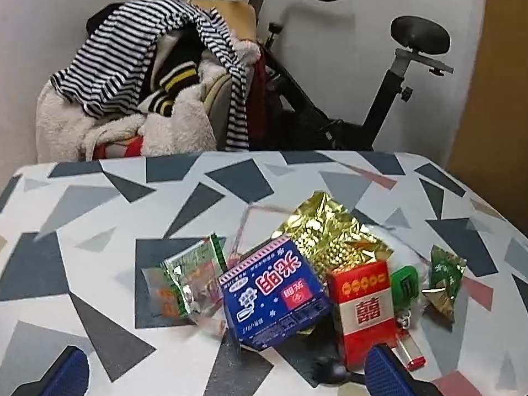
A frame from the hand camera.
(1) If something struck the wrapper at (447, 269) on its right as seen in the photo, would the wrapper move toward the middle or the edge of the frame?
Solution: the middle
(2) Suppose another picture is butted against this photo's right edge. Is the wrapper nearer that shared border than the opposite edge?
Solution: yes
